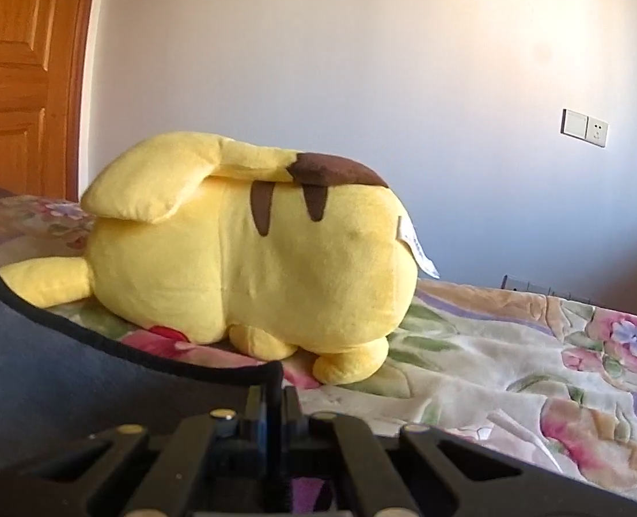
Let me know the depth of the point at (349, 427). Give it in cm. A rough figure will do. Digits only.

9

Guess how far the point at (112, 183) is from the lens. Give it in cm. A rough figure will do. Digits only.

40

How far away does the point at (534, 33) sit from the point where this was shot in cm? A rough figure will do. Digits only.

113

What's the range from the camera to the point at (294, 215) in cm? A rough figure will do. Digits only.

42

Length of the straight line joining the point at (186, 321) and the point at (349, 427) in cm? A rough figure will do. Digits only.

37

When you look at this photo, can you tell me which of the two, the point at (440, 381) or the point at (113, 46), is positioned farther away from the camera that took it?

point at (113, 46)

